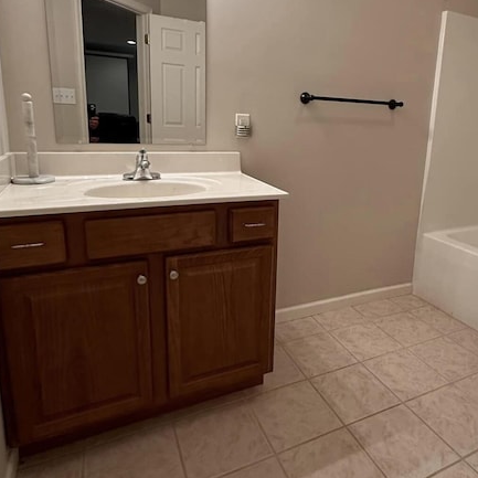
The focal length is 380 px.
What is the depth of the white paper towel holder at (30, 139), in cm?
130.4
